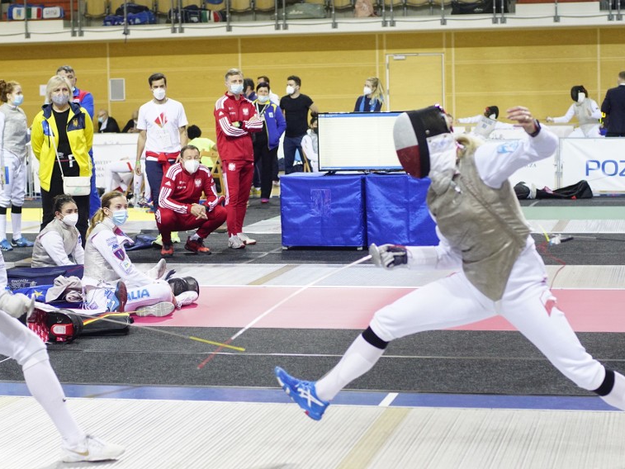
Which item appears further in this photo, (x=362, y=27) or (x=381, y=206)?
(x=362, y=27)

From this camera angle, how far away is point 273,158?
1347 centimetres

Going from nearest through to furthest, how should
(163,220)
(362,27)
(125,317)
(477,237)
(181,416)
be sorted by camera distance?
1. (477,237)
2. (181,416)
3. (125,317)
4. (163,220)
5. (362,27)

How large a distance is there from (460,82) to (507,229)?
15489mm

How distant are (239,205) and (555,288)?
3433 millimetres

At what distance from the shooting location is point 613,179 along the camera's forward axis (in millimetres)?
13419

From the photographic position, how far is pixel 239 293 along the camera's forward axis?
6.85m

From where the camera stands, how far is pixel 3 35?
742 inches

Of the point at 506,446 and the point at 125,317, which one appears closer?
the point at 506,446

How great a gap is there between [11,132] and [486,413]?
7055 mm

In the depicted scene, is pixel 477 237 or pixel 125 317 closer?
pixel 477 237

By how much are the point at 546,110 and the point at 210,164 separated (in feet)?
27.7

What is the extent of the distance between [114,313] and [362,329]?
152 cm

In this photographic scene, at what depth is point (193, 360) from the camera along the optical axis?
5.06 m

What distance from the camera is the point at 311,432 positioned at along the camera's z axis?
12.6 ft

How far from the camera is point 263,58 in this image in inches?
736

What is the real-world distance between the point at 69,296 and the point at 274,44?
13.4 m

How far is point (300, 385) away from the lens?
3570 millimetres

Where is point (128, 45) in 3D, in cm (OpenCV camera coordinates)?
(-372, -383, 1907)

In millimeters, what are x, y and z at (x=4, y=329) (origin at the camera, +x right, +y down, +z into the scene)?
(-1082, 332, 3313)

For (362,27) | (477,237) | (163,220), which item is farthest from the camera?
(362,27)

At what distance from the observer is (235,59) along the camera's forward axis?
61.6 feet

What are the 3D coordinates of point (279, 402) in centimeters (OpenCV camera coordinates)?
(-15, 76, 428)
